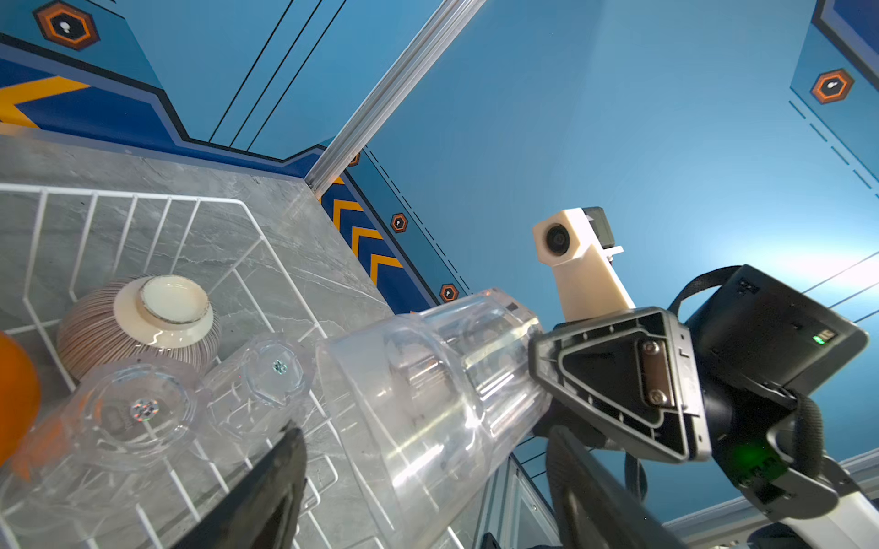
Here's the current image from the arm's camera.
Someone facing the camera is told to glance toward the rack at (163,521). With 12 o'clock straight ahead, should they glance nearer 3 o'clock or 9 o'clock?

3 o'clock

Placing a thin print of this photo face down on a lightbox and looking down through the paper, which side would the rack at (163,521) appear on: right or left?

right

